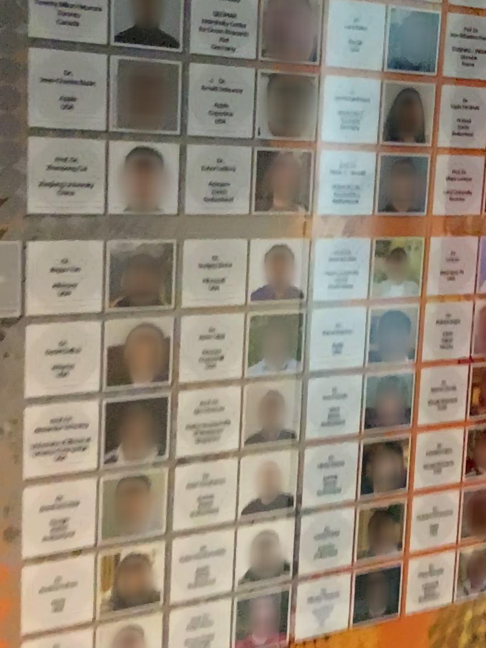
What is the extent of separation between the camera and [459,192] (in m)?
1.01

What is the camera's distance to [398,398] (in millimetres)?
1041

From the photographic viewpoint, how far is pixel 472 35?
975 mm

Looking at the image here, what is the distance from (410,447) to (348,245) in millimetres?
265

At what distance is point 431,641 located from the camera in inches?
44.7

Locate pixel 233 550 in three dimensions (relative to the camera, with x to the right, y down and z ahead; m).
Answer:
(-0.01, 0.25, 0.99)

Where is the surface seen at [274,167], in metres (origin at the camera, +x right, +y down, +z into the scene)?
(0.03, -0.16, 0.91)

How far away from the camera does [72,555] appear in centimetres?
92

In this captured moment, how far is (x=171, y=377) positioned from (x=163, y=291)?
91mm

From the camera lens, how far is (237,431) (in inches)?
37.9

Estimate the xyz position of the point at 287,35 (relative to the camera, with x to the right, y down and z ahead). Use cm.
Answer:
(4, -30, 88)

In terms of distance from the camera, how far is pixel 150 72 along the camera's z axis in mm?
838

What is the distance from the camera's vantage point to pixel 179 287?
0.90m

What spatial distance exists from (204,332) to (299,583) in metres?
0.33

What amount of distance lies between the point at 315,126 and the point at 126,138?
21 cm

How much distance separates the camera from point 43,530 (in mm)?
895
